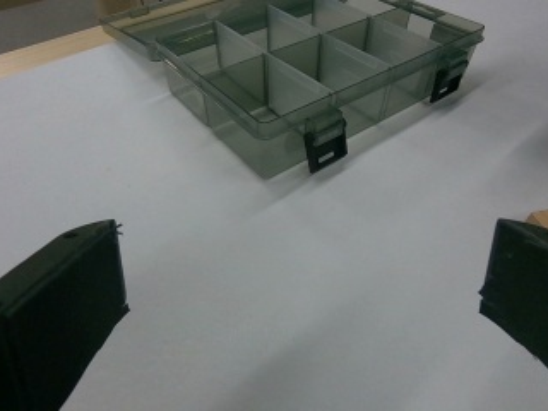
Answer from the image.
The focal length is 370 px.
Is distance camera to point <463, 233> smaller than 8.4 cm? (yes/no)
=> No
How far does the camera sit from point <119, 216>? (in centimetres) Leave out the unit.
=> 20.5
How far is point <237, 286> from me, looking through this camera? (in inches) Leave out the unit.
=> 6.9
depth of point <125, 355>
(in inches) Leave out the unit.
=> 6.1
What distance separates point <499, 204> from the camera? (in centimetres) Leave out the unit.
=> 21.1
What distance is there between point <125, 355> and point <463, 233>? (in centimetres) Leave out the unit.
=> 17.5
